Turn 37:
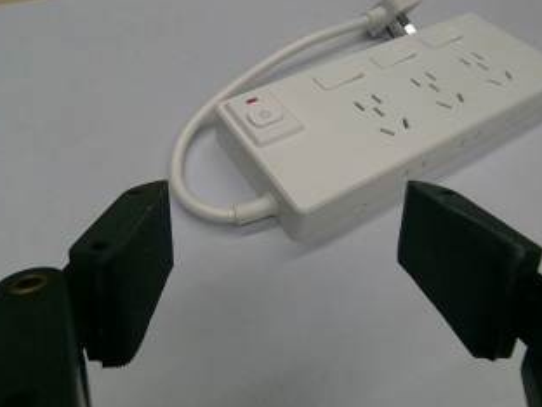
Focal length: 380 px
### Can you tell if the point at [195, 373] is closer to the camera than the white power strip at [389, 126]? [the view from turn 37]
Yes

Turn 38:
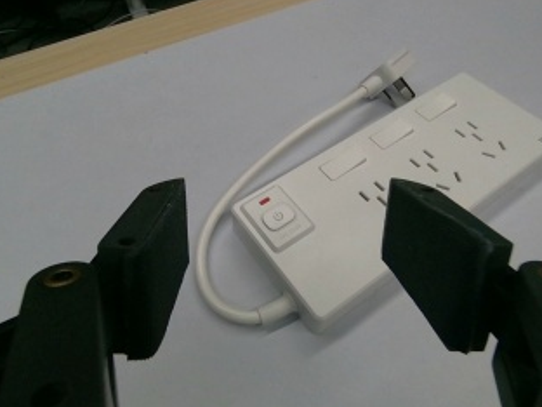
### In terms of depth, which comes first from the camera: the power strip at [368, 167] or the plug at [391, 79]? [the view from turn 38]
The power strip

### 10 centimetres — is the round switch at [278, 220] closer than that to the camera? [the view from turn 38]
No

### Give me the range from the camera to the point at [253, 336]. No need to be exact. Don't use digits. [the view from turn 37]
Sixteen centimetres

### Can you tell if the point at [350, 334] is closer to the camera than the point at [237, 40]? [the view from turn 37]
Yes

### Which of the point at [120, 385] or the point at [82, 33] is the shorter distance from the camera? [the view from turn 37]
The point at [120, 385]

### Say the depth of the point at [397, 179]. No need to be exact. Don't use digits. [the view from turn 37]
Twenty centimetres

